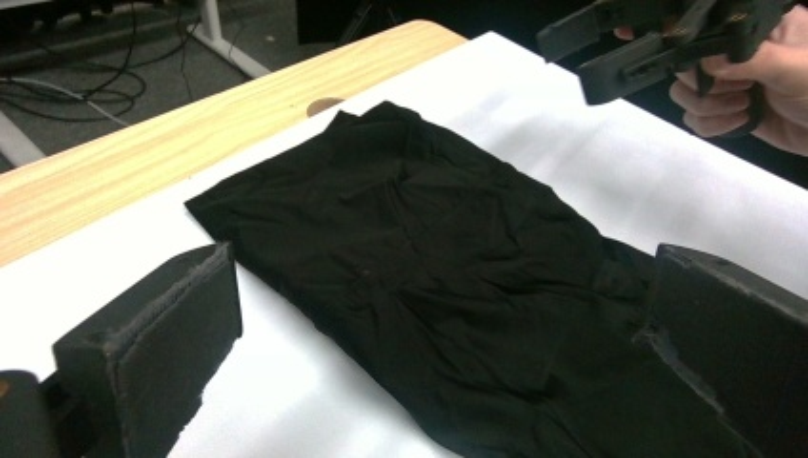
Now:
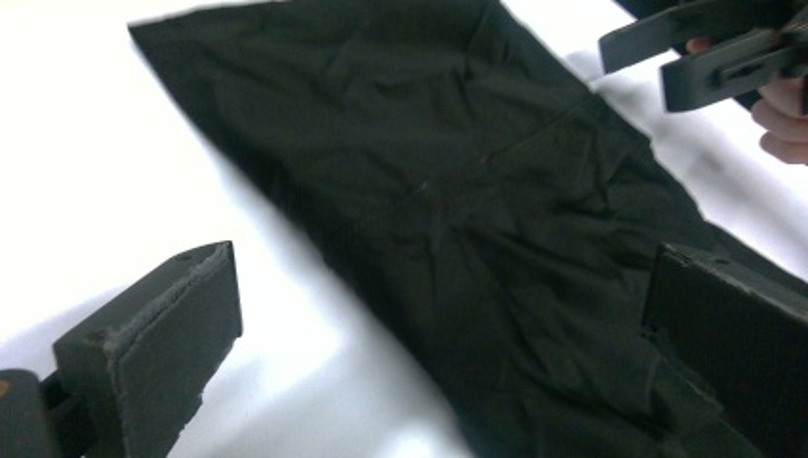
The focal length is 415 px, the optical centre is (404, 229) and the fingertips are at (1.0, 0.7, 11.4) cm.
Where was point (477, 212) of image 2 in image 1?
[407, 279]
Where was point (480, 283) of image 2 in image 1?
[409, 324]
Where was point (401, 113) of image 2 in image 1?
[358, 217]
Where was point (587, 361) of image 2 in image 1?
[492, 361]
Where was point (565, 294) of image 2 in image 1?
[471, 321]
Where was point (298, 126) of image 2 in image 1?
[291, 245]
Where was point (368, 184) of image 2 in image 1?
[333, 277]
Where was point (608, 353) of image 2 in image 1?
[509, 354]
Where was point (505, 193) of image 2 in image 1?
[425, 261]
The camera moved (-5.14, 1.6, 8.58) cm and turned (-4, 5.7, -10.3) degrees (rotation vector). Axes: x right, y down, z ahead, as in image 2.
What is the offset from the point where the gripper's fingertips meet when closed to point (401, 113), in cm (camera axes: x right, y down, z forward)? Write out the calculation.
Match in image 1: (358, 217)
Lens distortion: small
Corrected for the turn = (358, 217) rotated by (4, -5.7, 10.3) degrees = (321, 176)
Parallax in x = 321 - 401 = -80 px
Pixels from centre = 321 - 404 = -83 px
Depth = (focal length · move right - pixels from centre · move ahead) / parallax = (415 · (-5.14) - (-83) · 8.58) / (-80) = (-2133.1 - (-712.14)) / (-80) = -1420.96 / (-80) = 17.8 cm
Right of the camera = (x - centre x) · depth / focal length = (401 - 404) · 17.8 / 415 = -0.1 cm
Down from the camera = (y - centre y) · depth / focal length = (113 - 229) · 17.8 / 415 = -5.0 cm
Offset = (right, down, depth) - fingertips = (-0.1, -5.0, 17.8) - (1.0, 0.7, 11.4) = (-1.1, -5.7, 6.4) cm
Between the fingers? no
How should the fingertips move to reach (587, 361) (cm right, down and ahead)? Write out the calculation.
Match in image 1: (492, 361)
Lens distortion: small
Corrected for the turn = (492, 361) rotated by (4, -5.7, 10.3) degrees = (427, 338)
Parallax in x = 427 - 587 = -160 px
Pixels from centre = 427 - 404 = 23 px
Depth = (focal length · move right - pixels from centre · move ahead) / parallax = (415 · (-5.14) - 23 · 8.58) / (-160) = (-2133.1 - 197.34) / (-160) = -2330.44 / (-160) = 14.6 cm
Right of the camera = (x - centre x) · depth / focal length = (587 - 404) · 14.6 / 415 = 6.4 cm
Down from the camera = (y - centre y) · depth / focal length = (361 - 229) · 14.6 / 415 = 4.6 cm
Offset = (right, down, depth) - fingertips = (6.4, 4.6, 14.6) - (1.0, 0.7, 11.4) = (5.4, 3.9, 3.2) cm
Between the fingers? no
